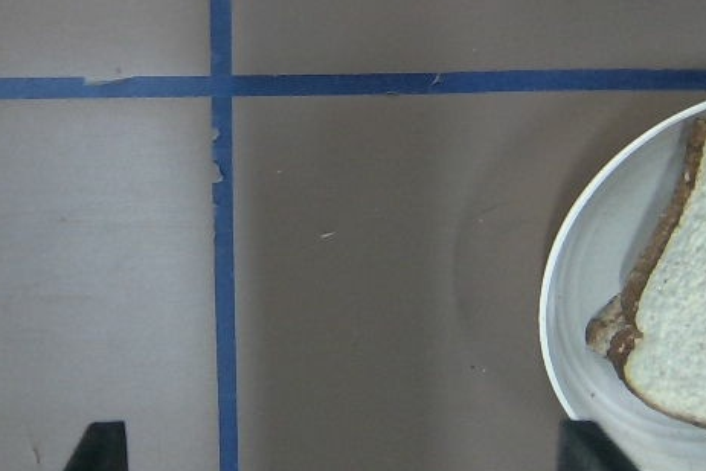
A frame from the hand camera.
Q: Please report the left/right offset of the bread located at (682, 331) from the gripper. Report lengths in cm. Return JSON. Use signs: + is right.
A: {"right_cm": 17.0}
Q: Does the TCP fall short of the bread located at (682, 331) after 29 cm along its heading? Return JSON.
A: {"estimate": false}
